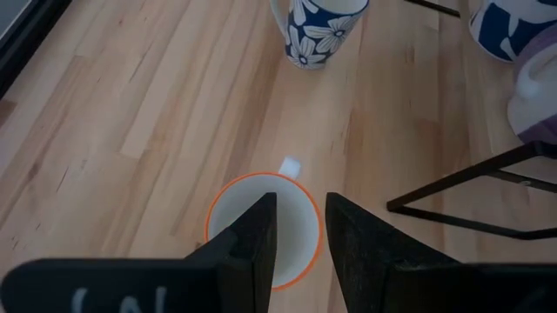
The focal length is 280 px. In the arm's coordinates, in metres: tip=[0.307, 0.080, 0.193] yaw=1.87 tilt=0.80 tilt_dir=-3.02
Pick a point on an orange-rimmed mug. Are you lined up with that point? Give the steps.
Orange-rimmed mug: pixel (297, 228)
Going straight down, the gripper lands at: (257, 259)
Error right in the image ≈ 0.020 m
Error up in the image ≈ 0.015 m
Image right, in the arm's axes = (cos(yaw), sin(yaw)) = (cos(1.87), sin(1.87)) = (-0.295, 0.956)
Image up, in the arm's axes = (-sin(yaw), cos(yaw)) = (-0.956, -0.295)
Move = error right × image right + error up × image up = 0.020 × (-0.295, 0.956) + 0.015 × (-0.956, -0.295) = (-0.020, 0.015) m
Goal = tip + move = (0.307, 0.080) + (-0.020, 0.015) = (0.287, 0.095) m
Length of the move = √((-0.020)² + 0.015²) = 0.025 m
Lined up (within 0.02 m)? 0.025 ≥ 0.02, so no
